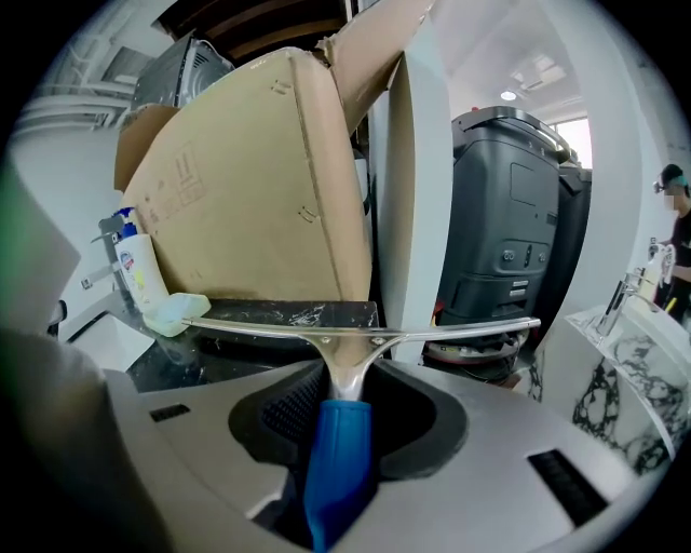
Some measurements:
What distance is the spot at pixel (320, 129) from the camera at?
11.9 centimeters
Is it the spot at pixel (290, 206) or the spot at pixel (419, 309) that's closer to the camera?
The spot at pixel (290, 206)
What depth would a depth sensor at the camera report for the spot at pixel (238, 211)?
15.8 centimeters
How far into the scene is the spot at pixel (225, 148), counting from the camera?
11.7 centimeters
In the actual world, the spot at pixel (460, 272) is how far from the spot at pixel (320, 129)?
65.4 centimeters
